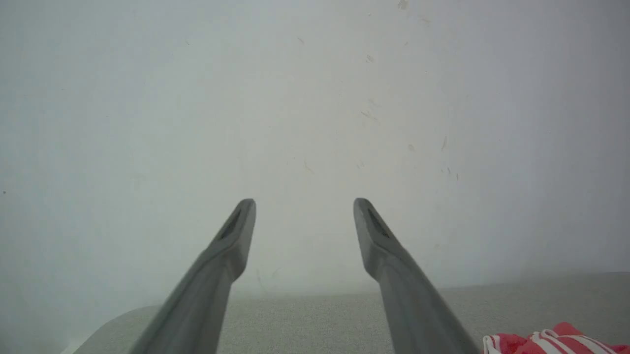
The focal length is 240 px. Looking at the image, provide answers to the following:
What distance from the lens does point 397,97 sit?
1.442 ft

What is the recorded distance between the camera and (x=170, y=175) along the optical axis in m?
0.46

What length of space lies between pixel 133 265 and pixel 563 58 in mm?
964

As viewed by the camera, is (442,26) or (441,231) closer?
(442,26)

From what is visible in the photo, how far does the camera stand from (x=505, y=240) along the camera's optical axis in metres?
0.51

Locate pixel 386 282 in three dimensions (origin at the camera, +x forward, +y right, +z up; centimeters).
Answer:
(6.9, 2.1, -3.2)

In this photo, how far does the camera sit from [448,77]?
43.3 centimetres

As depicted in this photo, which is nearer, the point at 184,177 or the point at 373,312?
the point at 373,312

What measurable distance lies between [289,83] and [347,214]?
27.6 cm

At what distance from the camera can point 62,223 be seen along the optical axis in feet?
1.58

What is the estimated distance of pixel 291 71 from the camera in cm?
42.6

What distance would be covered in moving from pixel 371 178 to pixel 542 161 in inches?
13.95

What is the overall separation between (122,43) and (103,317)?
0.61m

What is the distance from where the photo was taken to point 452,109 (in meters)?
0.45

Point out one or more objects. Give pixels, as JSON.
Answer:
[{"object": "garment", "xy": [551, 342]}]

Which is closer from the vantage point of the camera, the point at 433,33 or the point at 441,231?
the point at 433,33

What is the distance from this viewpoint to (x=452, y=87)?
437mm

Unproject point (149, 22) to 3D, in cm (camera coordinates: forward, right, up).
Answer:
(40.3, -28.4, 25.9)
